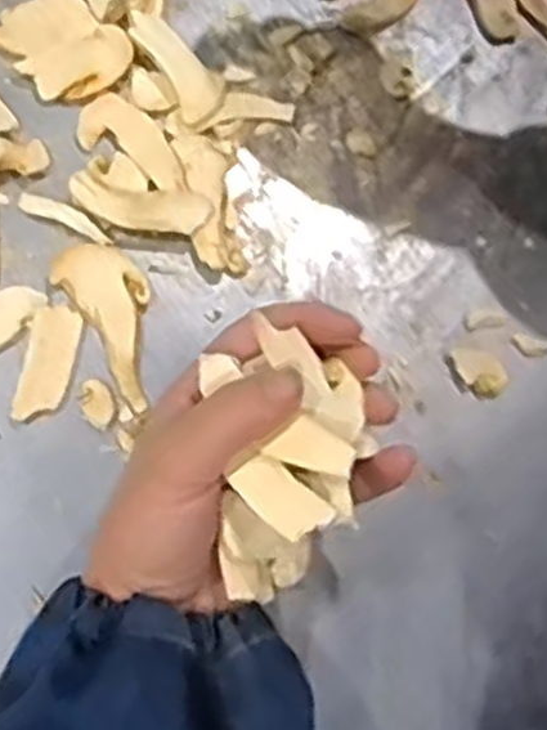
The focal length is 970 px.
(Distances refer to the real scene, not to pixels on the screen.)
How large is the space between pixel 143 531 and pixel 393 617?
12.3cm

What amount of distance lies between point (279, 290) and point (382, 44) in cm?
13.6

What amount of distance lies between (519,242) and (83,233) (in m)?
0.19

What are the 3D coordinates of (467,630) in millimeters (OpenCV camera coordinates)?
(71, 97, 406)

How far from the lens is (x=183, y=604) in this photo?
1.099 feet

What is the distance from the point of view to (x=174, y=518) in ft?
1.07

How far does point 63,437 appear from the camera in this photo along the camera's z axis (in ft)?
1.31

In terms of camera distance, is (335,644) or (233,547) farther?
(335,644)

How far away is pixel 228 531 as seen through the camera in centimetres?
33.7

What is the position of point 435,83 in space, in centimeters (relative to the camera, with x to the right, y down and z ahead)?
(7.7, -13.5, 46.6)

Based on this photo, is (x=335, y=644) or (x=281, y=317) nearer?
(x=281, y=317)

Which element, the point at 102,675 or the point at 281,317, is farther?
the point at 281,317

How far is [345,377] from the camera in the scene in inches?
13.52

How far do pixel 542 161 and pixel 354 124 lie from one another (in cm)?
8.7

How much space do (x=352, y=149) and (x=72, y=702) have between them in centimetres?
26.6

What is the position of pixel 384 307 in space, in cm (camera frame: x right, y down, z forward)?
(4.7, -2.7, 43.4)

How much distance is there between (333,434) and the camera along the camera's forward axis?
12.91 inches

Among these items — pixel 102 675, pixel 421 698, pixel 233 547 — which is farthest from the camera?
pixel 421 698

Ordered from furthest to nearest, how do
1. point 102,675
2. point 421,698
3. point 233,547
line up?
point 421,698
point 233,547
point 102,675

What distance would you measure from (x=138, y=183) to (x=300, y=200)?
0.242 feet

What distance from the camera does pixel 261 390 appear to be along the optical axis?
12.60 inches

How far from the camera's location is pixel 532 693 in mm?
404

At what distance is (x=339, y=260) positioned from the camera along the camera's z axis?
0.44 m
